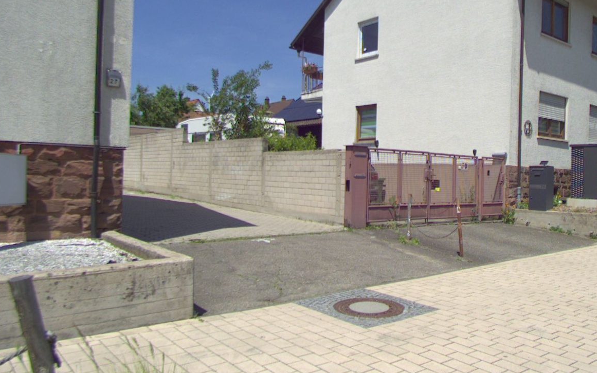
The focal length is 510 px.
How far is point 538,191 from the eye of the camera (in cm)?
1267

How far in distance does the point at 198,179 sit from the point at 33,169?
30.9 ft

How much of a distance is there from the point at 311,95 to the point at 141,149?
22.9ft

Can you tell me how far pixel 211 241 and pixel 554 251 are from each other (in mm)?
6209

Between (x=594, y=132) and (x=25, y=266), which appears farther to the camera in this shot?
(x=594, y=132)

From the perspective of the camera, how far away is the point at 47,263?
5.47 meters

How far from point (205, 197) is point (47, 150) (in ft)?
29.5

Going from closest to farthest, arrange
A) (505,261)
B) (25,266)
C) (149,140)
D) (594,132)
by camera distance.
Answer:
1. (25,266)
2. (505,261)
3. (594,132)
4. (149,140)

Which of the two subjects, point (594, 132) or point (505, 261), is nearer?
point (505, 261)

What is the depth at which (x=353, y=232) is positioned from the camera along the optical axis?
9.70 m

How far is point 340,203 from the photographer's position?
34.7ft

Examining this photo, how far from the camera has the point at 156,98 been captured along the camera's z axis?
3442 cm

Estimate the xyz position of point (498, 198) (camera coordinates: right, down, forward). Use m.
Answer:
(5.47, 0.33, 13.51)

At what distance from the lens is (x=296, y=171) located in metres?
11.9

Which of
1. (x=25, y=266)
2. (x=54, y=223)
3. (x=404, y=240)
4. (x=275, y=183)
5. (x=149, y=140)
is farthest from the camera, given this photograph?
(x=149, y=140)

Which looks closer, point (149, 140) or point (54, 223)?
point (54, 223)

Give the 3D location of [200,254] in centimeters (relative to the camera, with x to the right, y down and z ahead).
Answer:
(-139, 93, 756)

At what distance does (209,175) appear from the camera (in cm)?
1574

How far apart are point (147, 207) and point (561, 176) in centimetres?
1194

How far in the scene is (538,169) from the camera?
1265cm

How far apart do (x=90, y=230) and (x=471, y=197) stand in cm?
1029

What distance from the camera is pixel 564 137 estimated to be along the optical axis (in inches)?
594

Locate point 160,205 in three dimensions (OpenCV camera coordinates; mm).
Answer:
(-3750, 486, 14565)
